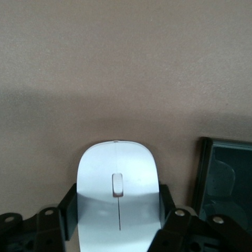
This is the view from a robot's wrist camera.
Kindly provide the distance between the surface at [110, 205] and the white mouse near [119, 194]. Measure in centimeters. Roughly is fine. My estimate is 1cm.
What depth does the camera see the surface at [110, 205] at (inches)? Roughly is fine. It's about 5in away.
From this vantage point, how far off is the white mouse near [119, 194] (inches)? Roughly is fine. Somewhere near 6in.
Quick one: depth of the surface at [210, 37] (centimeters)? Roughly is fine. About 14cm from the camera.
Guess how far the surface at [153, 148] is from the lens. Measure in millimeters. It's 151mm away.
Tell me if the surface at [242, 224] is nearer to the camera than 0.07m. No
